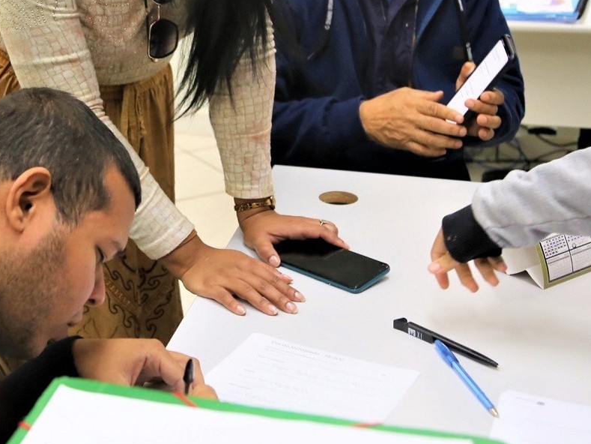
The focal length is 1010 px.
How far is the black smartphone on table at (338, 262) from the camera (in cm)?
151.1
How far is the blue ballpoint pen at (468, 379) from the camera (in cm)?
122.8
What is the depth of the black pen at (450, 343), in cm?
130.7
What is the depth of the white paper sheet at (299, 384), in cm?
121.3
